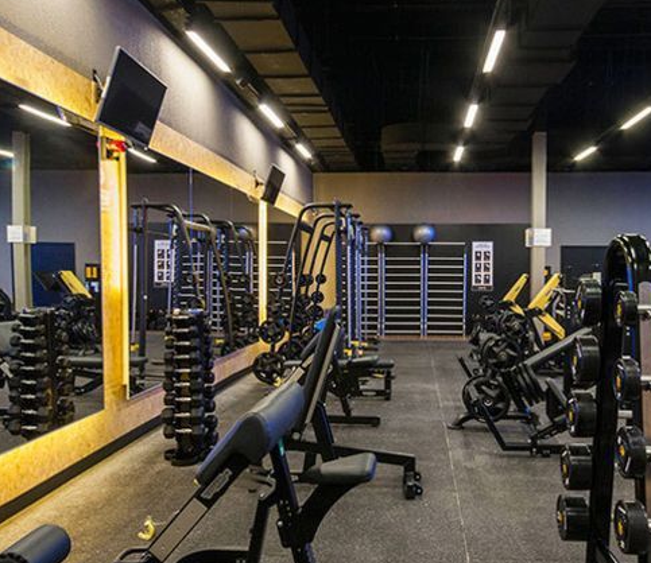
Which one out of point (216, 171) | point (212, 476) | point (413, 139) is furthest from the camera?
point (413, 139)

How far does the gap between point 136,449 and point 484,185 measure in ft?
29.6

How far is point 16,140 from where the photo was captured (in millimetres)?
3556

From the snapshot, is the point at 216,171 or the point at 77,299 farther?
the point at 216,171

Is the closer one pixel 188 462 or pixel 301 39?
pixel 188 462

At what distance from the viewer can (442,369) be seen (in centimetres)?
768

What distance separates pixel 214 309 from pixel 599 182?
28.1ft

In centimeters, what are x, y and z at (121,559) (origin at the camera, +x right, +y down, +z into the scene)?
(-75, 104, 217)

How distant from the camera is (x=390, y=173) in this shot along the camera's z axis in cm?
1161

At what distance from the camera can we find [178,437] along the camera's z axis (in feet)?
10.7

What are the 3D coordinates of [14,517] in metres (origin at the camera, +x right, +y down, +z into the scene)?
(-1.66, 1.28, 3.20)

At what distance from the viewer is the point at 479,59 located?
6.63 m

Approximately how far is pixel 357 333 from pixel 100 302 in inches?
147

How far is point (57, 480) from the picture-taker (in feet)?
11.8

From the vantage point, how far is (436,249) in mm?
11285

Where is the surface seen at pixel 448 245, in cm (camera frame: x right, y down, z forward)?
(259, -76, 1121)

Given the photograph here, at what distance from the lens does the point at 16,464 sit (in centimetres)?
323

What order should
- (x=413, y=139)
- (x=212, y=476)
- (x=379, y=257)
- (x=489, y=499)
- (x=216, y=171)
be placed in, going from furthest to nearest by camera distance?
1. (x=379, y=257)
2. (x=413, y=139)
3. (x=216, y=171)
4. (x=489, y=499)
5. (x=212, y=476)

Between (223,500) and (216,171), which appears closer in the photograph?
(223,500)

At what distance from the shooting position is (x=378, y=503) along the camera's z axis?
325 centimetres

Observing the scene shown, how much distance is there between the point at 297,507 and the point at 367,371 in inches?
125

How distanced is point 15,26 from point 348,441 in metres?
3.52

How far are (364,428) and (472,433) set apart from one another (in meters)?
0.93
